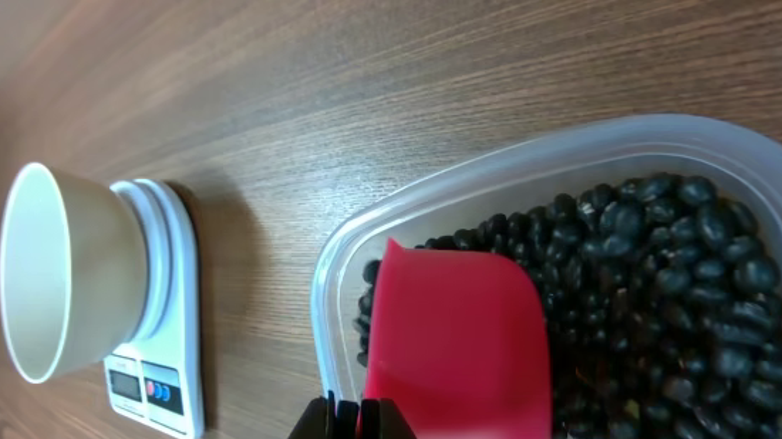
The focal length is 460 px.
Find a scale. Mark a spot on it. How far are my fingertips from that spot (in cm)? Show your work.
Where the fingertips would meet: pixel (354, 421), depth ≈ 9.5 cm
Scale: pixel (152, 364), depth ≈ 39.0 cm
Forward = object depth - fingertip depth = 39.0 - 9.5 = 29.5 cm
Right of the fingertips ≈ -17.2 cm
Down from the fingertips ≈ 6.1 cm
Distance = √(forward² + right² + down²) = √(29.5² + (-17.2)² + 6.1²) = 34.7 cm
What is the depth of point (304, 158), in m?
0.303
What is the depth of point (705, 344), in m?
0.133
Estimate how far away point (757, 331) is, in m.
0.121
